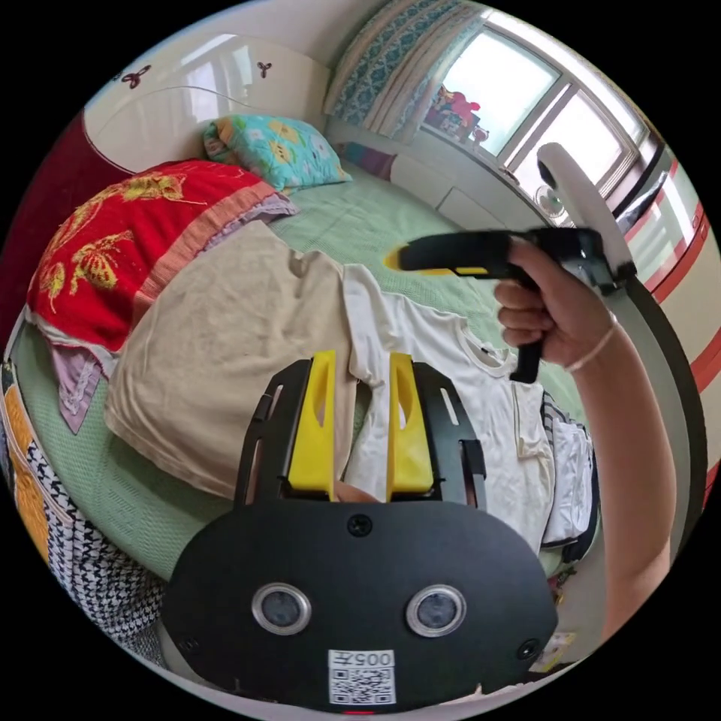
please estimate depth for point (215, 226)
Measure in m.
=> 0.335 metres.
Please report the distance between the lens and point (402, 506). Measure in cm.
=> 5.1 centimetres.
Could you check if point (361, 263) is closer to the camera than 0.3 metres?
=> No.
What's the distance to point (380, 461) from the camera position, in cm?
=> 30.6 centimetres.
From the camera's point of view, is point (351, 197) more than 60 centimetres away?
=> Yes.
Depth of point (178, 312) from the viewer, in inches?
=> 7.7 inches.
